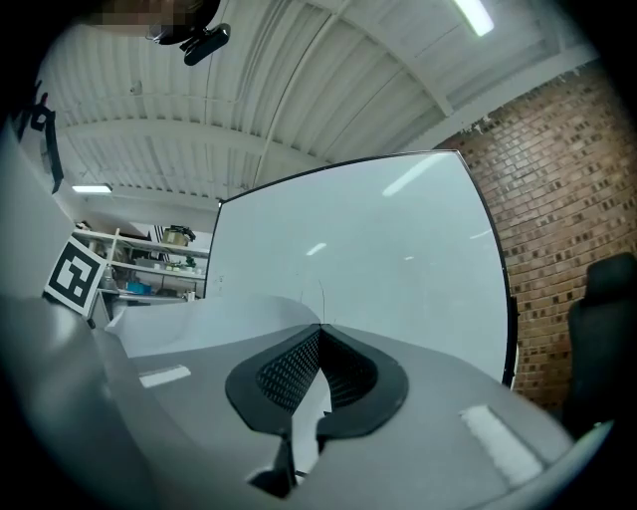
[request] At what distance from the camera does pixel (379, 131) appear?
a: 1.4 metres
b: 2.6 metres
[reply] a: 1.4 metres
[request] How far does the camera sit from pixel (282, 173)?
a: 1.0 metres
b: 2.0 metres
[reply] b: 2.0 metres
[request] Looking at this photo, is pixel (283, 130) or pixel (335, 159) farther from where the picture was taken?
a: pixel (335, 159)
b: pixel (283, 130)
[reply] a: pixel (335, 159)
